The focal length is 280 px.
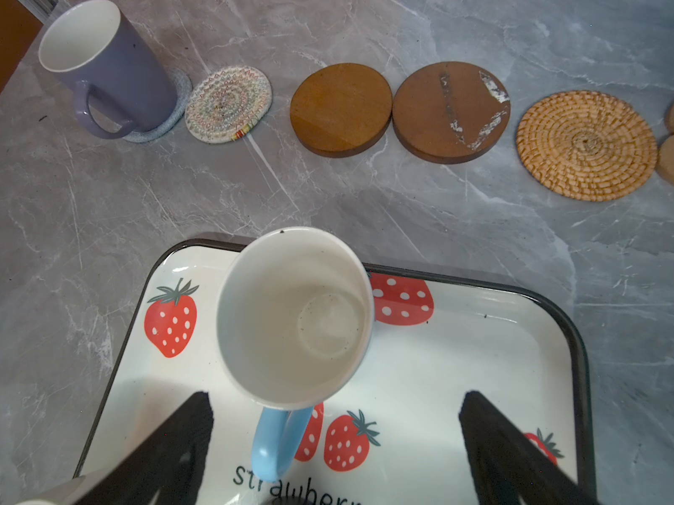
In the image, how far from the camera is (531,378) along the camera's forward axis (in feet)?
0.668

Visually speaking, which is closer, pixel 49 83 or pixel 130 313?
pixel 130 313

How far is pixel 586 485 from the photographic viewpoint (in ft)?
0.569

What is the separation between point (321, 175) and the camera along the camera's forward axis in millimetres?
287

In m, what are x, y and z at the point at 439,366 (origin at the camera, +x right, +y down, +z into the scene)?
(0.078, 0.081, 0.217)

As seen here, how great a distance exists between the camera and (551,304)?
20.3 centimetres

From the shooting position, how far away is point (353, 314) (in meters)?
0.231

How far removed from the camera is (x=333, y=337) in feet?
0.756

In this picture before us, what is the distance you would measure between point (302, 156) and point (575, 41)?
0.303 metres

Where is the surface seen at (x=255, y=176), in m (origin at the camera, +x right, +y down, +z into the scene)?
(-0.086, -0.076, 0.300)

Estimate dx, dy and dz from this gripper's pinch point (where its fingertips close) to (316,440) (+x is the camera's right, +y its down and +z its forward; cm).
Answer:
(-1.5, 8.4, 12.2)

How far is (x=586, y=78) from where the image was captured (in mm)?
270

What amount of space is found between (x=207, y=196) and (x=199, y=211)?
0.018 metres

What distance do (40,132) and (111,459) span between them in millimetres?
400

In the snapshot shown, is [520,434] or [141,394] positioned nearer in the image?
[520,434]

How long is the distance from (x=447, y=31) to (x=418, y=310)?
0.980ft

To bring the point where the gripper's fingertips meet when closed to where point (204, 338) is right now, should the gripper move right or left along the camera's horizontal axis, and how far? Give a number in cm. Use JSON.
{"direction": "left", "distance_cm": 11.7}

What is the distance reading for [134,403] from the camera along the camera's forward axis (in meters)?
0.247

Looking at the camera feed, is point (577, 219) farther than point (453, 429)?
Yes

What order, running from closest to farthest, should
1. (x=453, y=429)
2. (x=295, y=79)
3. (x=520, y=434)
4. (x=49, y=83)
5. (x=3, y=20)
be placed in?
(x=520, y=434) < (x=453, y=429) < (x=295, y=79) < (x=49, y=83) < (x=3, y=20)

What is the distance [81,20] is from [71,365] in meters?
0.323

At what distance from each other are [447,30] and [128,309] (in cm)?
43.9

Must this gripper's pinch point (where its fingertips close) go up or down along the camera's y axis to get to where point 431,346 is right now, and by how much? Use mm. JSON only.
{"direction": "down", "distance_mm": 20}

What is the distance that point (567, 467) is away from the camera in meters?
0.182

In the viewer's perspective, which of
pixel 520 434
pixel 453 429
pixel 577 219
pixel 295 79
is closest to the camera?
pixel 520 434

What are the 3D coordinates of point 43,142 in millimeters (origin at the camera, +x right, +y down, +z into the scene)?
(-385, -136, 372)

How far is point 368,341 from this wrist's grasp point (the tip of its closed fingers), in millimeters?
41
